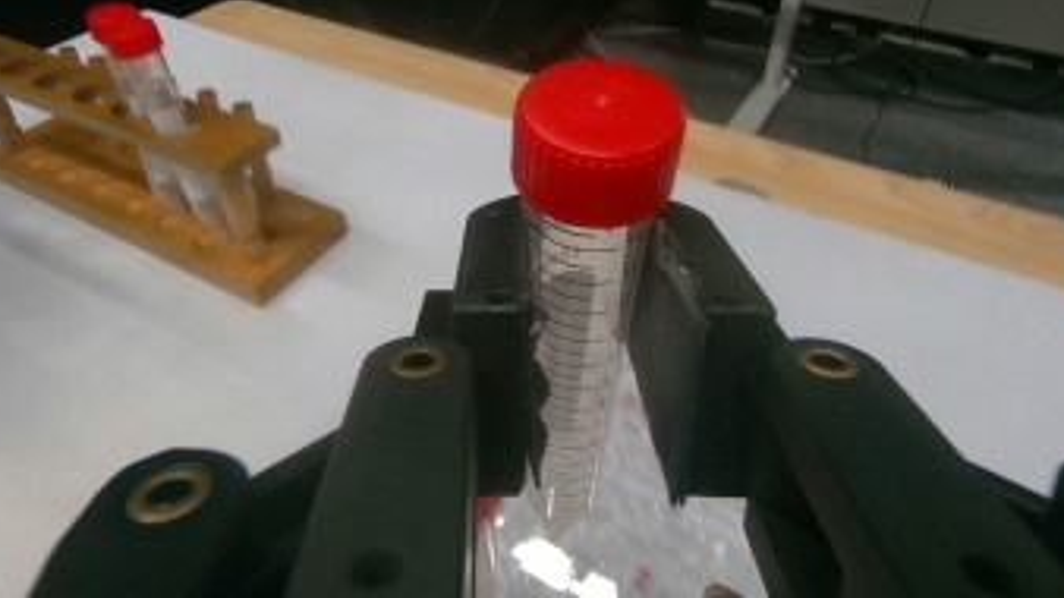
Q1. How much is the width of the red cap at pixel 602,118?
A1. About 0.017 m

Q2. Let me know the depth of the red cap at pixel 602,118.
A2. About 0.069 m

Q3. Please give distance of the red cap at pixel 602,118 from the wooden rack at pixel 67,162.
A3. About 0.445 m

